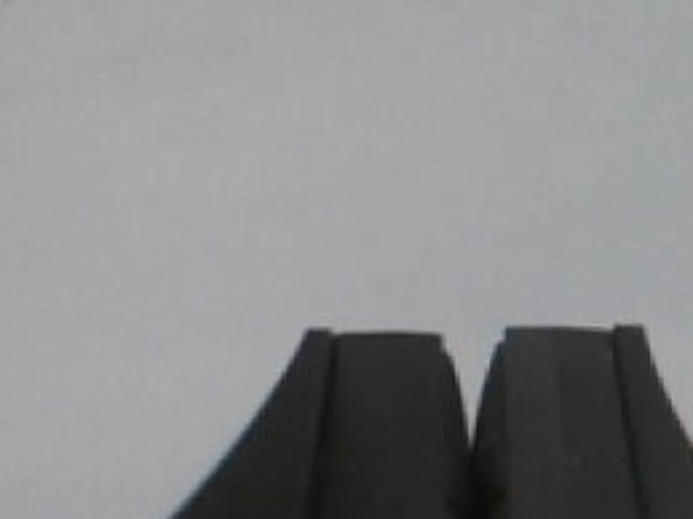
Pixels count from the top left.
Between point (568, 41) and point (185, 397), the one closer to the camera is point (185, 397).
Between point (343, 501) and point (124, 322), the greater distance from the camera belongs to point (124, 322).
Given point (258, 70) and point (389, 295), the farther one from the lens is point (258, 70).
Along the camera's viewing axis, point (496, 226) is 1.44m out.
